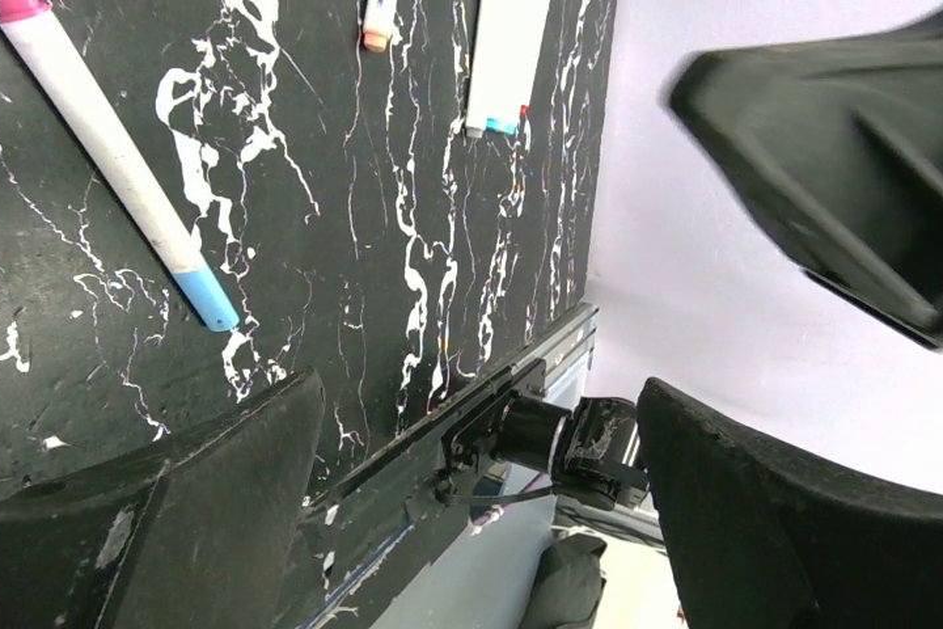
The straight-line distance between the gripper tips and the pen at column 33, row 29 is 156 mm.
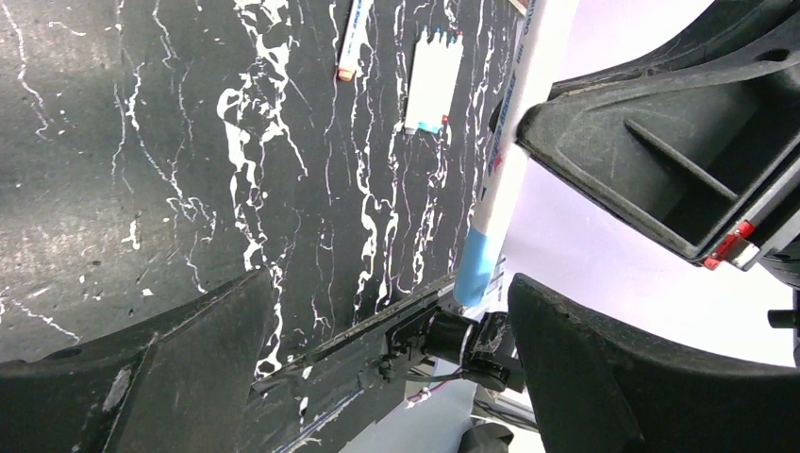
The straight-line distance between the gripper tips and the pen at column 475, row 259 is 33 mm.
